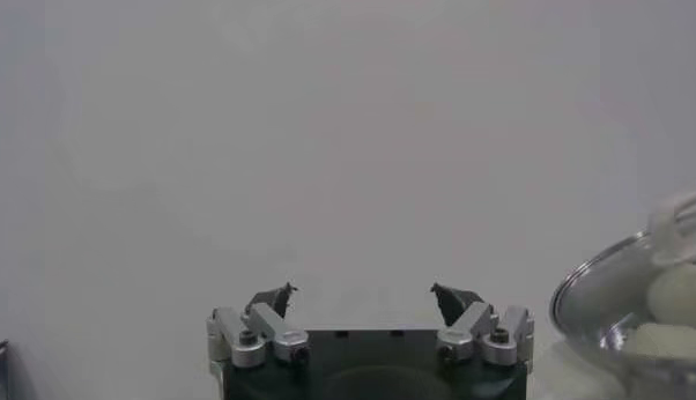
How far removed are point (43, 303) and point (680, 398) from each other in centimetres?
87.5

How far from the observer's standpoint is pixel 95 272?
668 mm

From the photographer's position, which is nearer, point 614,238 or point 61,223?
point 614,238

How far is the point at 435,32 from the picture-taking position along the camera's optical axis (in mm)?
612

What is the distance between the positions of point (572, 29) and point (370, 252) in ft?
1.548

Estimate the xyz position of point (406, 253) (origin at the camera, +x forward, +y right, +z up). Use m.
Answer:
(0.625, 0.096, -0.088)

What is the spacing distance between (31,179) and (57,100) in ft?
0.493

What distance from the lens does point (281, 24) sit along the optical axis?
632 millimetres

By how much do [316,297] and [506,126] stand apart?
41.6cm

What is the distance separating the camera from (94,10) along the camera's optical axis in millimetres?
647

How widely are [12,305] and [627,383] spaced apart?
2.976 ft

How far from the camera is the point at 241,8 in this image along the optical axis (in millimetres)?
636

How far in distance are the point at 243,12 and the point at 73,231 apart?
1.605ft

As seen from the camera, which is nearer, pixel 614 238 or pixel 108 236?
pixel 614 238

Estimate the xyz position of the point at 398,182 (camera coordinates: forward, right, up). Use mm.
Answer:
(622, 82, 29)

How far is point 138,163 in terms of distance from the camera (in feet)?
2.154

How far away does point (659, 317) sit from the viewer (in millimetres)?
380

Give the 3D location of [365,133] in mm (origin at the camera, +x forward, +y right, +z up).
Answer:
(625, 29, 108)

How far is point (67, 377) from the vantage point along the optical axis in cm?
67.5

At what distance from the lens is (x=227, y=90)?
0.641 m

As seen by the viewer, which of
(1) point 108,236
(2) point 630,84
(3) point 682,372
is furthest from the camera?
(1) point 108,236

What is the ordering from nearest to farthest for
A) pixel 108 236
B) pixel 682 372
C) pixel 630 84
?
pixel 682 372 → pixel 630 84 → pixel 108 236
